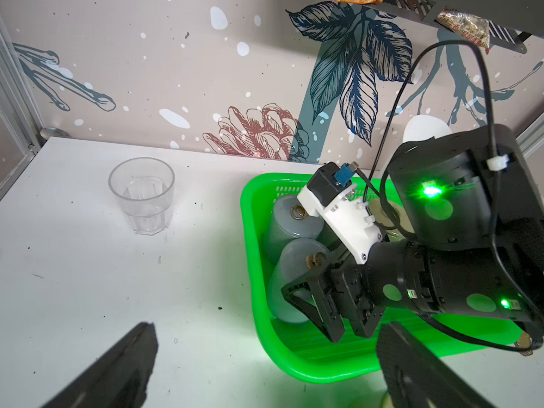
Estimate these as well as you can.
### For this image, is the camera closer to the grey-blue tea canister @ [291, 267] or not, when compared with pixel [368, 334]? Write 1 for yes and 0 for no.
0

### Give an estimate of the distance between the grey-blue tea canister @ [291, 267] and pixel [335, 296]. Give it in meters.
0.074m

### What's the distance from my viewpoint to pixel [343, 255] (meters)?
0.233m

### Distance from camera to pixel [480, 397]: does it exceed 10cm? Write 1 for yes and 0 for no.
0

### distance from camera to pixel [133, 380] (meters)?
0.080m

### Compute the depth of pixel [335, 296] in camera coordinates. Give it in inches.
8.4in

